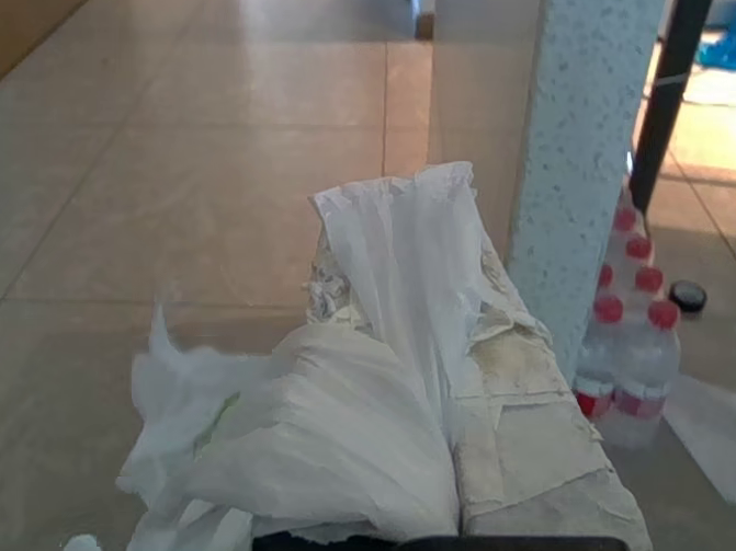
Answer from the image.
[request] how far away is the surface at (625, 96) from the camera in this shot
Measure in m. Return JSON.
[reply] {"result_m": 0.262}
[request] How far does the surface at (49, 348) lie from the point of view of this shot? Measure in m. Return JSON.
[reply] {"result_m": 1.072}
[request] From the camera's point of view, is the surface at (714, 364) or the surface at (177, 18) farther away? Return JSON.
[reply] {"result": "surface at (177, 18)"}
